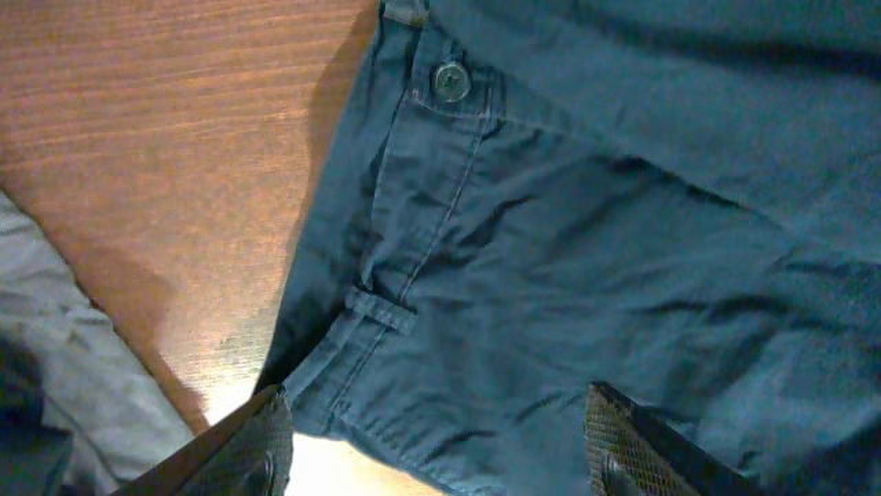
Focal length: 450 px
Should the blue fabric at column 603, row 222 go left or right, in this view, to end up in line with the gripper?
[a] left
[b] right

a

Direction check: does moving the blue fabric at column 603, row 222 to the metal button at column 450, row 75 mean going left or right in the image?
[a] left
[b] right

a

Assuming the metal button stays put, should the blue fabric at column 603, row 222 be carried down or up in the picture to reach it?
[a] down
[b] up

b

